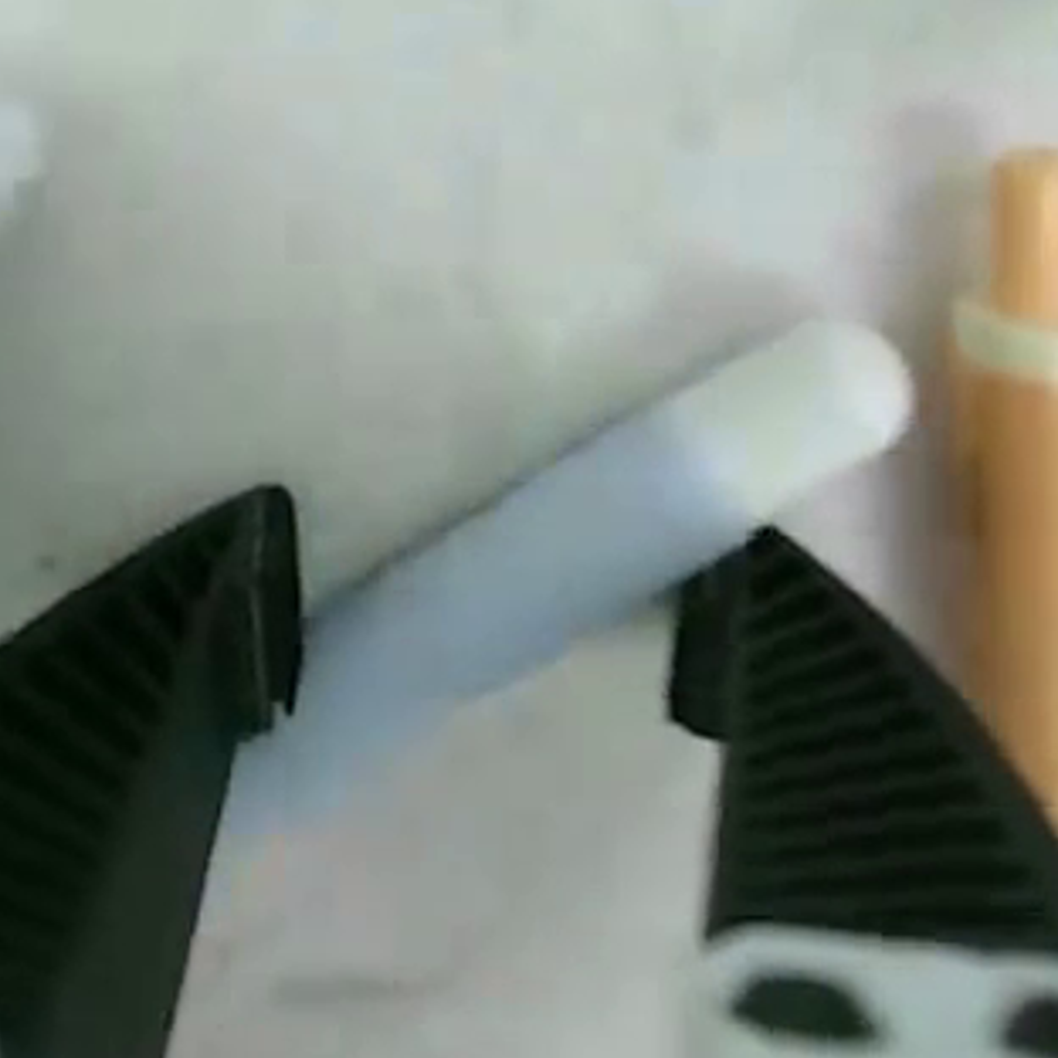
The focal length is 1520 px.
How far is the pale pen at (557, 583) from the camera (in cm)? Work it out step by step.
True size ≈ 1.3 cm
Endpoints: (502, 495), (590, 636)
Apparent size = √((590 − 502)² + (636 − 495)²) = 166 px
Distance from the camera = focal length × true size ÷ apparent size = 1520 × 1.3 ÷ 166 = 11.9 cm
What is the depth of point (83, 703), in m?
0.100
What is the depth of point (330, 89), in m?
0.105
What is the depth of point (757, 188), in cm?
10.7
